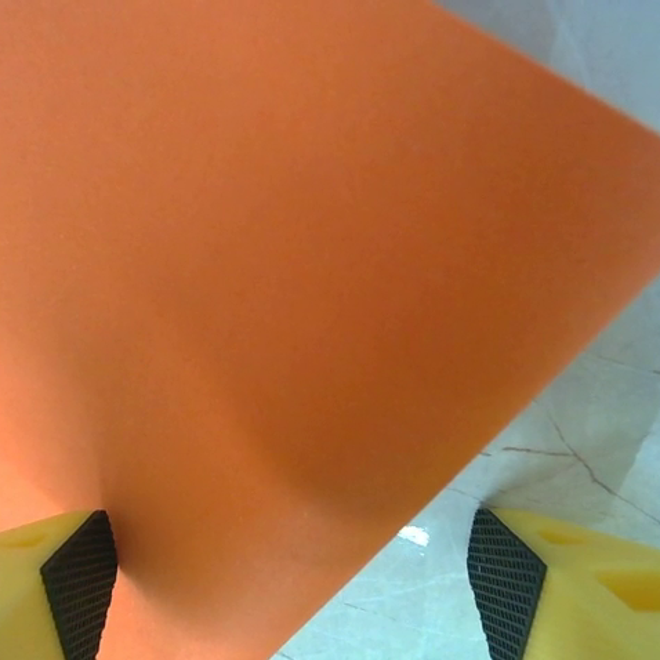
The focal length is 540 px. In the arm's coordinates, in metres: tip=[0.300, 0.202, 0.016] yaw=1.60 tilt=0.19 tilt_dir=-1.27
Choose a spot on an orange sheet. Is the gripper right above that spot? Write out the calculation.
Orange sheet: pixel (240, 261)
Where the gripper would land: (290, 537)
Offset right in the picture ≈ -0.007 m
Offset up in the picture ≈ 0.050 m
Picture right, in the arm's axes = (cos(yaw), sin(yaw)) = (cos(1.60), sin(1.60)) = (-0.029, 1.000)
Picture up, in the arm's axes = (-sin(yaw), cos(yaw)) = (-1.000, -0.029)
Move = offset right × picture right + offset up × picture up = -0.007 × (-0.029, 1.000) + 0.050 × (-1.000, -0.029) = (-0.050, -0.008) m
Goal = tip + move = (0.300, 0.202) + (-0.050, -0.008) = (0.250, 0.194) m
Length of the move = √((-0.050)² + (-0.008)²) = 0.051 m
Lined up (within 0.02 m)? 0.051 ≥ 0.02, so no
